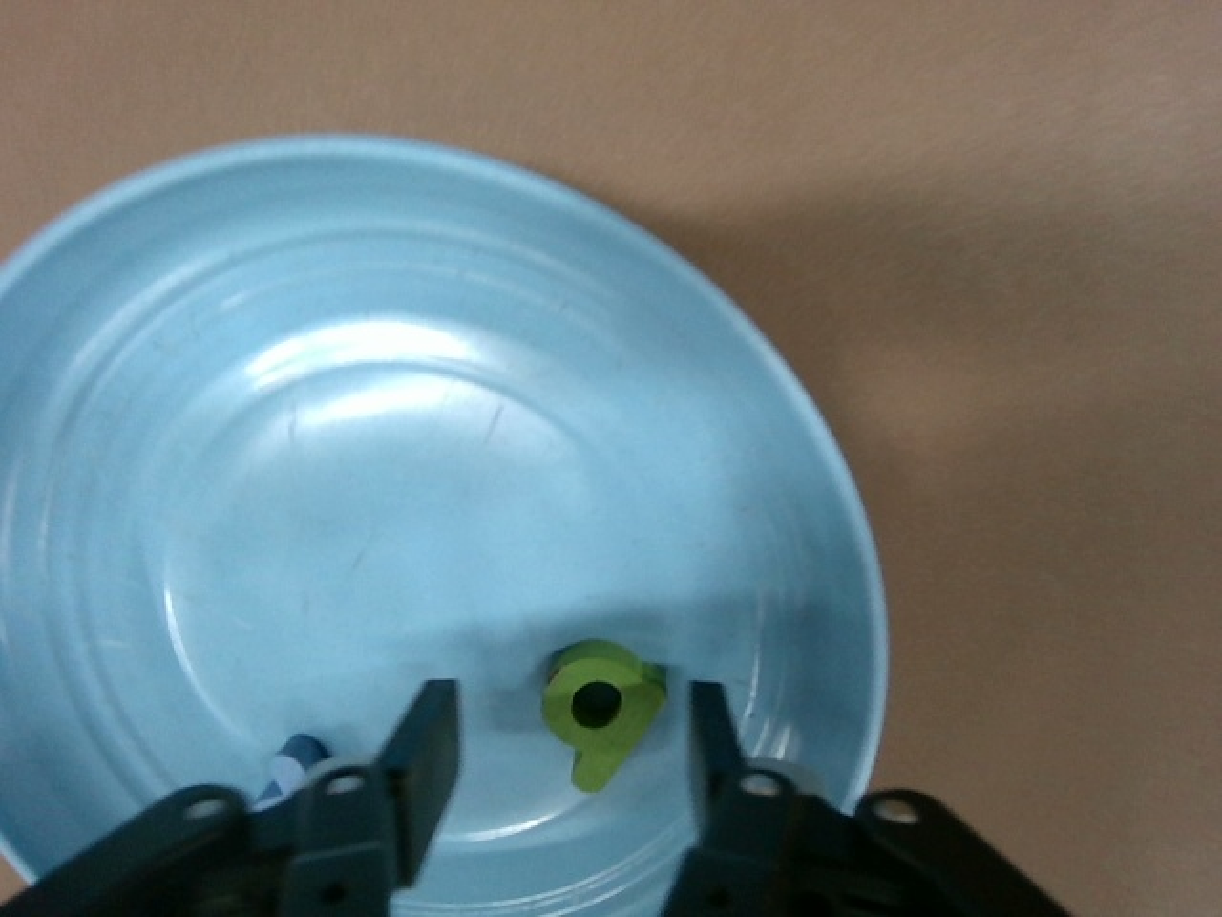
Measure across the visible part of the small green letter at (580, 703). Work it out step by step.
True span ≈ 2.4 cm
Endpoints: (548, 683), (639, 740)
Span in the image = √((639 - 548)² + (740 - 683)²) = 107 px
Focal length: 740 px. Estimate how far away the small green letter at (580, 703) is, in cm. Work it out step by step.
Depth = focal length × true span / span in the image = 740 × 2.4 / 107 = 16.6 cm
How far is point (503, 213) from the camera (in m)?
0.129
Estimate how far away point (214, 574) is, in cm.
16.8
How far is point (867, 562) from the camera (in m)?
0.131
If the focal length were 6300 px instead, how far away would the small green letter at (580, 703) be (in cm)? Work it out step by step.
Depth = focal length × true span / span in the image = 6300 × 2.4 / 107 = 141.3 cm
